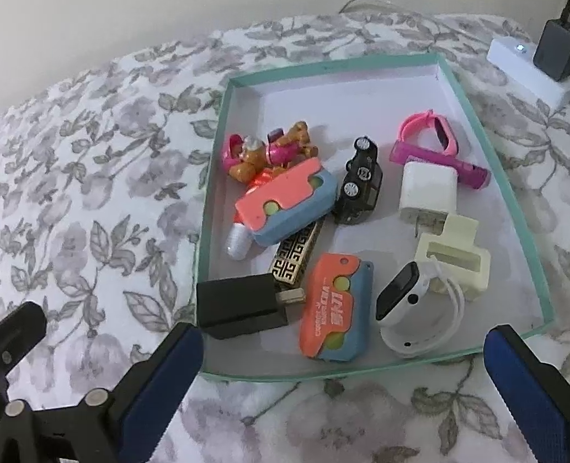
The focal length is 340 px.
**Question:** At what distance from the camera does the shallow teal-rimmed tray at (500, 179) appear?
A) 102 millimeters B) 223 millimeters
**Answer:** B)

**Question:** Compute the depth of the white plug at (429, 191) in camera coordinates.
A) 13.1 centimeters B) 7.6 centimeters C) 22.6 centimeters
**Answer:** C)

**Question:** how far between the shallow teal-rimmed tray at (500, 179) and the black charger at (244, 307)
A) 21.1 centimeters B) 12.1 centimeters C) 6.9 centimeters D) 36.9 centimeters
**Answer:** A)

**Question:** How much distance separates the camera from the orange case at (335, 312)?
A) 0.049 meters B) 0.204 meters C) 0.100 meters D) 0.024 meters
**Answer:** B)

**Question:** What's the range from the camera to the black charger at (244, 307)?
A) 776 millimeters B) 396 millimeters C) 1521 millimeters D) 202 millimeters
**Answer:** D)

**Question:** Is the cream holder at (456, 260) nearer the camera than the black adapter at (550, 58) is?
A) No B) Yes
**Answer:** B)

